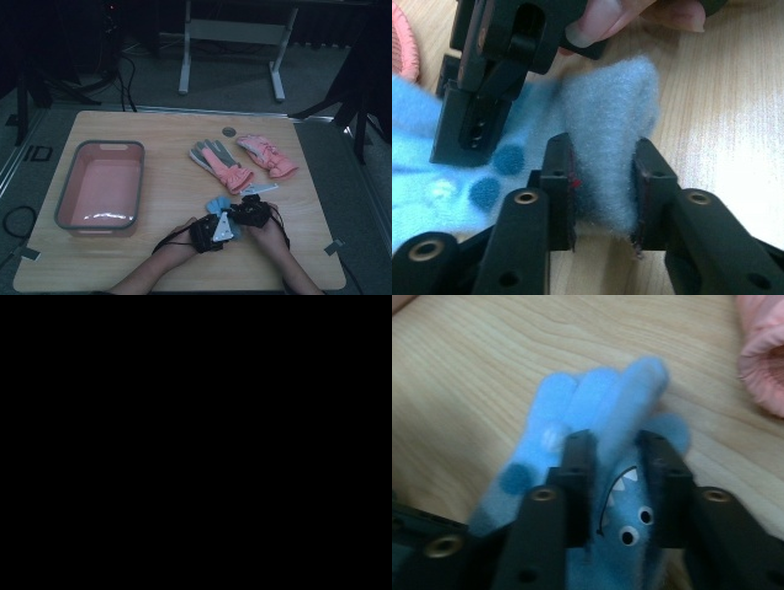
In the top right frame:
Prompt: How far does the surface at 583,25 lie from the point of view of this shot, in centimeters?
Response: 8.5 centimeters

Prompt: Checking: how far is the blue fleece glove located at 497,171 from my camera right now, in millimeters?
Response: 102 millimeters

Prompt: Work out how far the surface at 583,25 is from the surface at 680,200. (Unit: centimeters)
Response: 6.0 centimeters

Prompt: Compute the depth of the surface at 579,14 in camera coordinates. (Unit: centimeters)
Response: 7.9 centimeters

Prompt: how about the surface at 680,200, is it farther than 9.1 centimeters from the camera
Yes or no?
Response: no

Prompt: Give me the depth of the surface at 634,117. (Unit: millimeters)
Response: 98 millimeters

